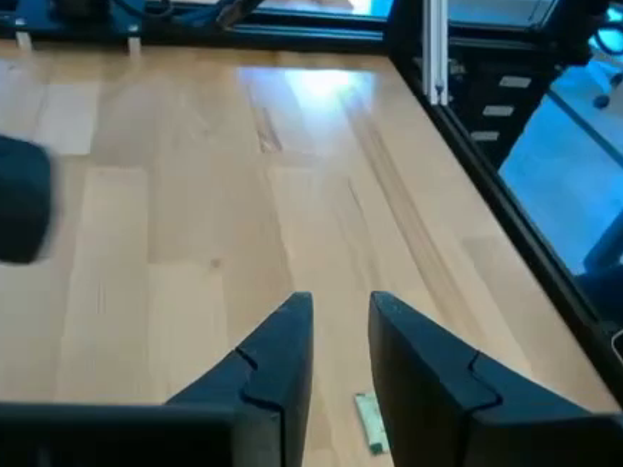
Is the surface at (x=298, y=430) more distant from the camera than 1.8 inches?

Yes.

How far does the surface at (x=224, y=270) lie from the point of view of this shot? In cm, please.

30.7 centimeters.

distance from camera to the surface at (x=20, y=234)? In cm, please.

14.1 centimeters.

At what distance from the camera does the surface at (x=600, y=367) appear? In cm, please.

31.2 centimeters.

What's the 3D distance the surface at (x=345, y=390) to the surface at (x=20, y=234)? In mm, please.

189 millimeters.

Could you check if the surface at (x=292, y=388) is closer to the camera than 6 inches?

Yes.

